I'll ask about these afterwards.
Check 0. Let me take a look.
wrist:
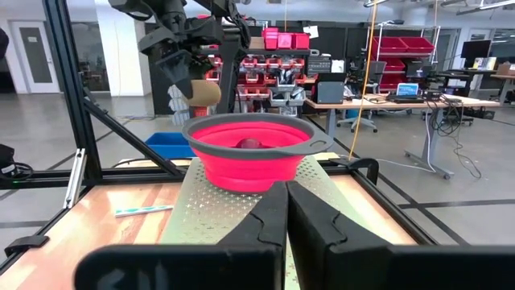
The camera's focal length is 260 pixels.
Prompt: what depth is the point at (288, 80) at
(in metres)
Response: 2.24 m.

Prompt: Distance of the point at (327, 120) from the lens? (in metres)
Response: 2.67 m.

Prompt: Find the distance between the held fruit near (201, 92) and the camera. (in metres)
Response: 0.48 m.

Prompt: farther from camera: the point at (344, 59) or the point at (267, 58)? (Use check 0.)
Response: The point at (344, 59).

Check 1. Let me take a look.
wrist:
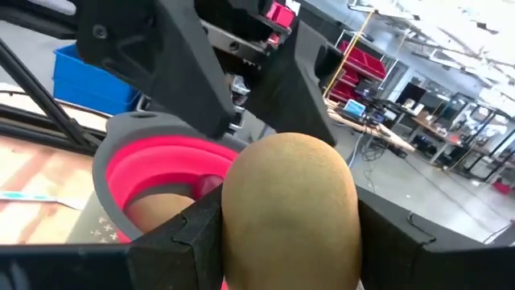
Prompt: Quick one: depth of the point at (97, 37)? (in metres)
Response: 0.10 m.

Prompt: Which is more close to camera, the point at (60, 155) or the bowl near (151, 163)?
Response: The bowl near (151, 163).

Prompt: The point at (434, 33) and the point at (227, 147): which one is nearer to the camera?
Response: The point at (227, 147).

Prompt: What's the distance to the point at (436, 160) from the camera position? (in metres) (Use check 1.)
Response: 5.13 m.

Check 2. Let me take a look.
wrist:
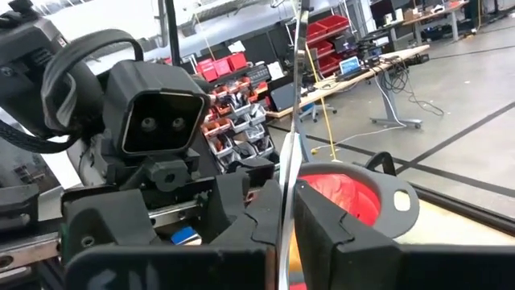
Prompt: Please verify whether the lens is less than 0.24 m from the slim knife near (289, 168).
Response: Yes.

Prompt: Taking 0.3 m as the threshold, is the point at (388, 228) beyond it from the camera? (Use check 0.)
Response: Yes.

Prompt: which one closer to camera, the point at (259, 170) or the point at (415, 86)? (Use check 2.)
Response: The point at (259, 170).

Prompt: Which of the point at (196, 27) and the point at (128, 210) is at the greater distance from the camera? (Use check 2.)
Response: The point at (196, 27).

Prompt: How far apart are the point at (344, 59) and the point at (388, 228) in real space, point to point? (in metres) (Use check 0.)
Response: 4.88 m.

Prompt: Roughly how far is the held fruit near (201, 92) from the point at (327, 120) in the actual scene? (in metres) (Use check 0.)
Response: 2.34 m.

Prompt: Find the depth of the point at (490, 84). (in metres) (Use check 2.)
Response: 2.97 m.

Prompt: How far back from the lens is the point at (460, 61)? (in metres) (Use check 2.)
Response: 4.19 m.

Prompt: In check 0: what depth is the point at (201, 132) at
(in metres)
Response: 0.43 m.

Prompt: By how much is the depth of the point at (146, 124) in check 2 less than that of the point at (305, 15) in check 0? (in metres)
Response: 4.65 m.

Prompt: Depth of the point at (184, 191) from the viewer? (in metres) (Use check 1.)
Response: 0.30 m.

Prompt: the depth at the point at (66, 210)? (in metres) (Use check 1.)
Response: 0.40 m.

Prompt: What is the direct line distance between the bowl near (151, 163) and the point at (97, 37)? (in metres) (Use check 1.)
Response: 0.19 m.

